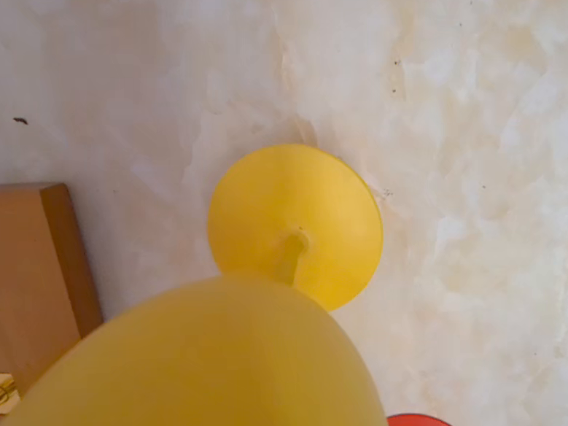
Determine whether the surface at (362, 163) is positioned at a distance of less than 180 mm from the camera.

No.

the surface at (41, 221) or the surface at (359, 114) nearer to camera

The surface at (359, 114).

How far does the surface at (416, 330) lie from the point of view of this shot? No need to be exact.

Around 243 mm.

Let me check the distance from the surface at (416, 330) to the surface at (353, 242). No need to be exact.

Around 59 mm.

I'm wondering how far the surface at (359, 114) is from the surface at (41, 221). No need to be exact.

Around 162 mm.

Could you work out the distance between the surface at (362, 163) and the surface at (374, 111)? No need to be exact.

Around 23 mm.

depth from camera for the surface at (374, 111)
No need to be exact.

Around 225 mm.

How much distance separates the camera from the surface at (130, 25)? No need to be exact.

Around 253 mm.

